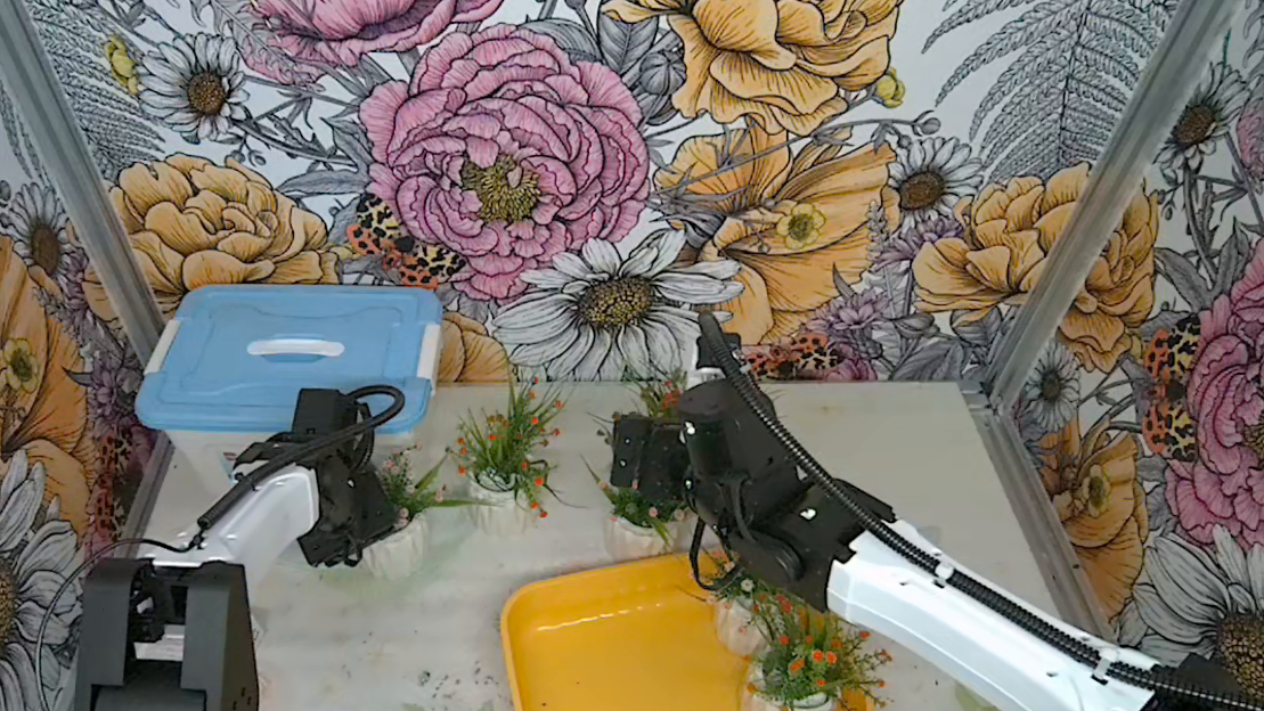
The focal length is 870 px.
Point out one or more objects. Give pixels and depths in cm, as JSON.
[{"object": "yellow plastic tray", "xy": [624, 684], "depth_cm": 94.7}]
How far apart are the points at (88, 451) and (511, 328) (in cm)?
55.7
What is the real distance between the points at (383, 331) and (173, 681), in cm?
62.6
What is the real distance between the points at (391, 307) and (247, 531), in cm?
54.6
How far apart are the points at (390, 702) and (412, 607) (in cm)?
12.1
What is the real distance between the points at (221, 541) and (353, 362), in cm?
47.7
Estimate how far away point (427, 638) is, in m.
1.00
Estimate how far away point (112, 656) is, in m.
0.52
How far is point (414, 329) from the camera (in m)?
1.07
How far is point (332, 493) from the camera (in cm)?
74.2
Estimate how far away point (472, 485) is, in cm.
104.0
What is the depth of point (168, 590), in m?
0.55
